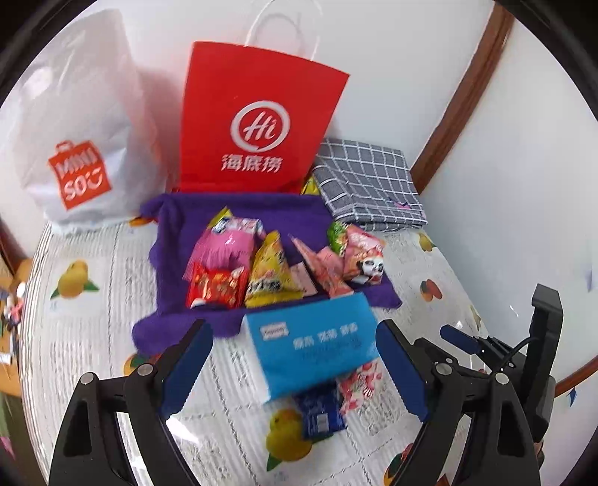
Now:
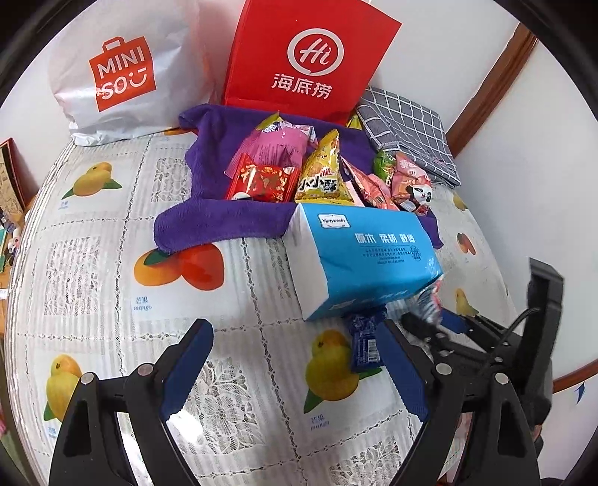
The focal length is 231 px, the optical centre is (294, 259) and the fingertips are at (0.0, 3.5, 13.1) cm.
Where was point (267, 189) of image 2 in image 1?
[219, 295]
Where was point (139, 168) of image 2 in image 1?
[111, 269]
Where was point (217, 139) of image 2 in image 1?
[176, 233]
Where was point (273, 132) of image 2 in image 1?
[221, 234]
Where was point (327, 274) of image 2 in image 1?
[268, 380]
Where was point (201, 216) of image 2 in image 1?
[166, 330]
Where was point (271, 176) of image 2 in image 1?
[221, 283]
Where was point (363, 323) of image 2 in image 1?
[311, 403]
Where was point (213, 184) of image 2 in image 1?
[175, 290]
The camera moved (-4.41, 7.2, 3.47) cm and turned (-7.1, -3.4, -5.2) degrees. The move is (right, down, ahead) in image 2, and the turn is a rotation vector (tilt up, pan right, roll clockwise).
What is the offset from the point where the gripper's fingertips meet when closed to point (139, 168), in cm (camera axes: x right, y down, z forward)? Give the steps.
In image 1: (111, 269)
Lens distortion: too large to triangulate
Depth: about 22.1 cm
Right of the camera: about -19.1 cm
Down from the camera: about -11.2 cm
From the fingertips = (right, down, depth) - fingertips = (-19.1, -11.2, 22.1) - (0.0, 3.5, 13.1) = (-19.1, -14.7, 9.0) cm
Is that point where the fingertips would close? no
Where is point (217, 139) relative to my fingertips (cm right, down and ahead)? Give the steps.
In image 1: (176, 233)
Lens distortion: too large to triangulate
Depth: about 27.0 cm
Right of the camera: about -10.4 cm
Down from the camera: about -16.3 cm
From the fingertips = (right, down, depth) - fingertips = (-10.4, -16.3, 27.0) - (0.0, 3.5, 13.1) = (-10.4, -19.8, 13.9) cm
Is that point where the fingertips would close? no
